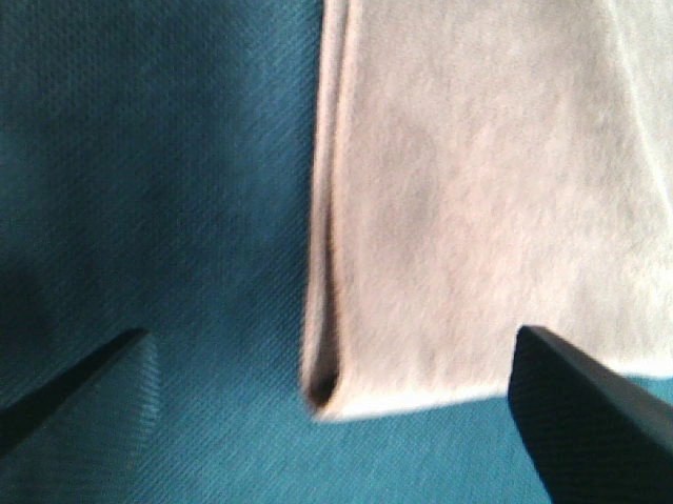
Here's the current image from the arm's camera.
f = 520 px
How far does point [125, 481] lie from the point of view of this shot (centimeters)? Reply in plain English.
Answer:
The depth of point [125, 481] is 11 cm.
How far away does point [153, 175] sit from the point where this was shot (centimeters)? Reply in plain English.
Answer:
Point [153, 175] lies at roughly 12 cm from the camera.
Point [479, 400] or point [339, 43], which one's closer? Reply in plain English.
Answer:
Of the two, point [339, 43] and point [479, 400], the one nearest the camera is point [339, 43].
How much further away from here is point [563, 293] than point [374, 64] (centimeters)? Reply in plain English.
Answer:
Relative to the camera, point [563, 293] is deeper than point [374, 64] by 5 cm.
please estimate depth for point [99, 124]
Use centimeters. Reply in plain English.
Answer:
The camera is separated from point [99, 124] by 12 cm.
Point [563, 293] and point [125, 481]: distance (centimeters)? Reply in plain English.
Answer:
Going straight from point [563, 293] to point [125, 481] covers 16 cm.
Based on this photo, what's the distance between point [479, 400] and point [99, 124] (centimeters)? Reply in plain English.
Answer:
A string stretched from point [479, 400] to point [99, 124] would measure 15 cm.
